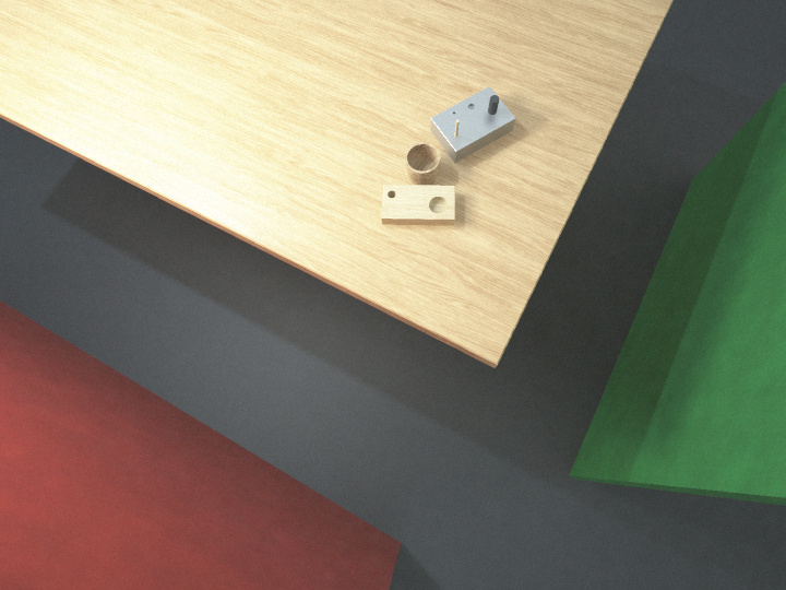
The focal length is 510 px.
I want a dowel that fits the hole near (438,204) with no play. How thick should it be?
~2.7 centimeters

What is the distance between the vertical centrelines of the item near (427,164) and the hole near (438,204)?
~7.1 centimeters

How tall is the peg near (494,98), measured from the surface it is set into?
~2.7 centimeters

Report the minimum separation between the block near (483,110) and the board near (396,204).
~5.0 centimeters

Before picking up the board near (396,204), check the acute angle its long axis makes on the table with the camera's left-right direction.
~3 degrees

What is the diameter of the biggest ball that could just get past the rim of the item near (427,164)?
~4.5 centimeters

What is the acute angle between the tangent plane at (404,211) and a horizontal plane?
~0 degrees

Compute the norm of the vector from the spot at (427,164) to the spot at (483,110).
~11.5 centimeters

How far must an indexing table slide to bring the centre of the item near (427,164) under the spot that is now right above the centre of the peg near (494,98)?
~13.3 centimeters

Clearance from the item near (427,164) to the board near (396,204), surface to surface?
~0.9 centimeters

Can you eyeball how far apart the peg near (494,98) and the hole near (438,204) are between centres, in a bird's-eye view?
~17.1 centimeters

